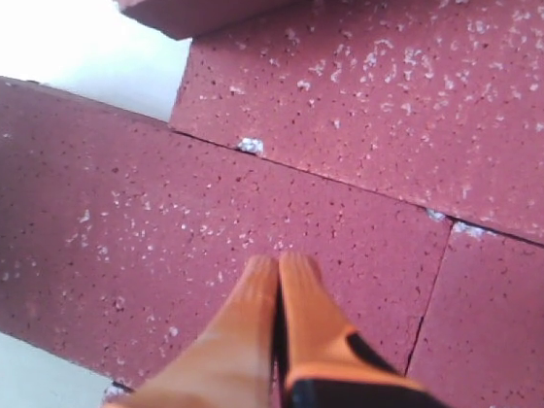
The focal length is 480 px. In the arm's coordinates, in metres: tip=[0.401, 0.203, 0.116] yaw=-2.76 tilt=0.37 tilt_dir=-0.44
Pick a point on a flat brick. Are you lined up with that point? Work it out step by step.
Flat brick: at (169, 242)
Going straight down, the gripper lands at: (330, 222)
Gap right in the image ≈ -0.071 m
Gap up in the image ≈ -0.013 m
Image right, in the arm's axes = (cos(yaw), sin(yaw)) = (cos(-2.76), sin(-2.76)) = (-0.928, -0.372)
Image up, in the arm's axes = (-sin(yaw), cos(yaw)) = (0.372, -0.928)
Move = gap right × image right + gap up × image up = -0.071 × (-0.928, -0.372) + (-0.013) × (0.372, -0.928) = (0.061, 0.038) m
Goal = tip + move = (0.401, 0.203) + (0.061, 0.038) = (0.462, 0.241) m
Distance to move = √(0.061² + 0.038²) = 0.072 m
Lined up (within 0.02 m)? 0.072 ≥ 0.02, so no
